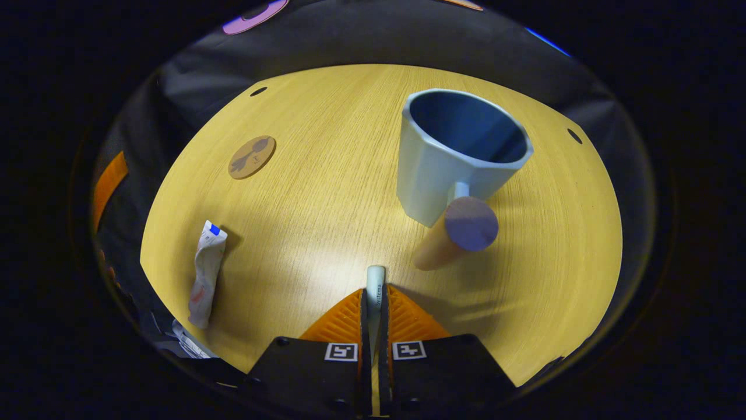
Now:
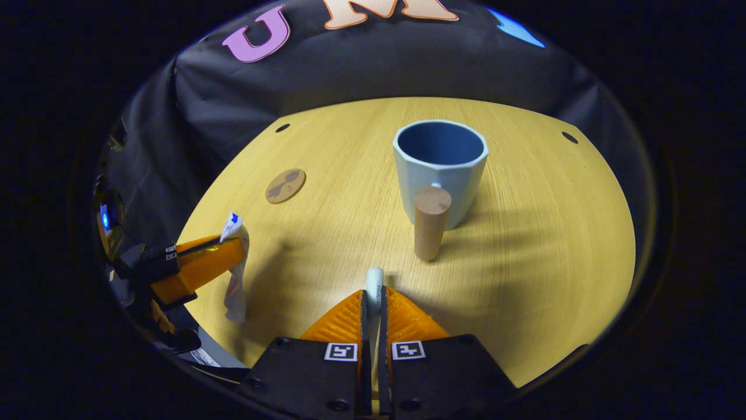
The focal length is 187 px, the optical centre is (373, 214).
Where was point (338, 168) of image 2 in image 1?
[316, 136]
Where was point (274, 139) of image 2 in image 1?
[247, 103]
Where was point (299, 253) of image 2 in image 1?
[267, 241]
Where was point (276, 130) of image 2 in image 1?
[251, 94]
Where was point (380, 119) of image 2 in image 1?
[372, 82]
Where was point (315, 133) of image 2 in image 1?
[293, 96]
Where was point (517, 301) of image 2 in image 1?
[512, 310]
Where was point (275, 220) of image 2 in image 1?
[238, 200]
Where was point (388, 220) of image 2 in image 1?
[376, 207]
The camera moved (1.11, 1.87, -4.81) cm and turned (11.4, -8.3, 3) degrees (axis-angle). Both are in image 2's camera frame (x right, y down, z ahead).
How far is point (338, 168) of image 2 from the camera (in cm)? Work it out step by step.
Match in image 1: (316, 136)
Lens distortion: too large to triangulate
Estimated depth ≈ 29.4 cm
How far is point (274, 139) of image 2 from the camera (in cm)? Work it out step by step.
Match in image 1: (247, 103)
Lens distortion: too large to triangulate
Estimated depth ≈ 46.1 cm
